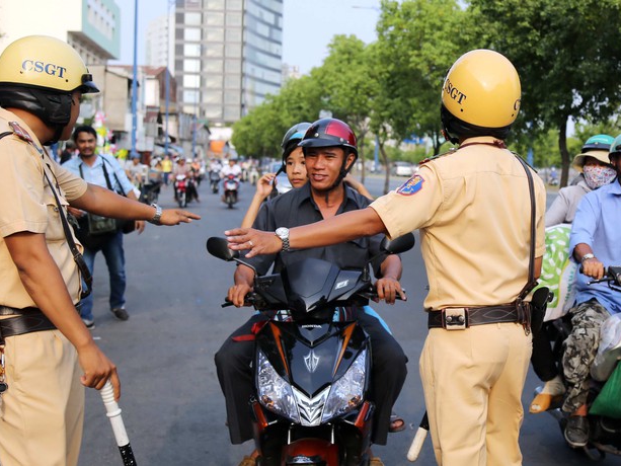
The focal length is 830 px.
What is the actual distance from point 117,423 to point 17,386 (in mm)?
351

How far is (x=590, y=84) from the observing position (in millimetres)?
15926

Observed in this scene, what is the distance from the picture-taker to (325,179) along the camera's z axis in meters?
4.08

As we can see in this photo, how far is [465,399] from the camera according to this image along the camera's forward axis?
2.99m

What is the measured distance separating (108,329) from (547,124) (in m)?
12.5

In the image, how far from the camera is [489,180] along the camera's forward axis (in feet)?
9.70

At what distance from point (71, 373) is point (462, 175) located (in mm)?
1530

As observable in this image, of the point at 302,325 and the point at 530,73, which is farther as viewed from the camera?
the point at 530,73

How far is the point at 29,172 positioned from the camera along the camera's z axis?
2.68 metres

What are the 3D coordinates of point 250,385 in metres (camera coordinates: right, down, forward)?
(-0.27, 0.70, 3.82)

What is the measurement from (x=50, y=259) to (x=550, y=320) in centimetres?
335

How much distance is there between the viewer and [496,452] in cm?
317

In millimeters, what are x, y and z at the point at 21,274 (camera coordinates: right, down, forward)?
(-921, 131, 2634)

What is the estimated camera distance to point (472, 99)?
119 inches

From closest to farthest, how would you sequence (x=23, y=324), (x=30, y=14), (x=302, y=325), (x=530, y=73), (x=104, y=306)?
1. (x=23, y=324)
2. (x=302, y=325)
3. (x=104, y=306)
4. (x=530, y=73)
5. (x=30, y=14)

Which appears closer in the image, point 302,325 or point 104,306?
point 302,325

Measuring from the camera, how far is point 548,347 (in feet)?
15.6

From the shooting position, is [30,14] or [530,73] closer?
[530,73]

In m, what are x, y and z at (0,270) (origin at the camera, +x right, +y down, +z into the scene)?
(-1.03, 0.13, 2.73)

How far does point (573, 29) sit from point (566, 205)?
9.67 m

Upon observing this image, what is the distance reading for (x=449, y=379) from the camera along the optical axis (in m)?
2.99

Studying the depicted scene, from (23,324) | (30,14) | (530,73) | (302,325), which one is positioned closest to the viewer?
(23,324)

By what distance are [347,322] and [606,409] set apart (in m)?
1.65
